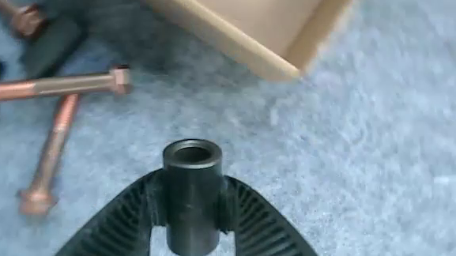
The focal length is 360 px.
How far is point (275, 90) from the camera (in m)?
0.20
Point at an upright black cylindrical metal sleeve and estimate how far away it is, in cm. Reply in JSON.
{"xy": [192, 204], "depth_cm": 11.1}
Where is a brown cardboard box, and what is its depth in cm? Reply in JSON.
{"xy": [210, 26], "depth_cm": 14.9}
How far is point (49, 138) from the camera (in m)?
0.19
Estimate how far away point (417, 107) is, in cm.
20.6
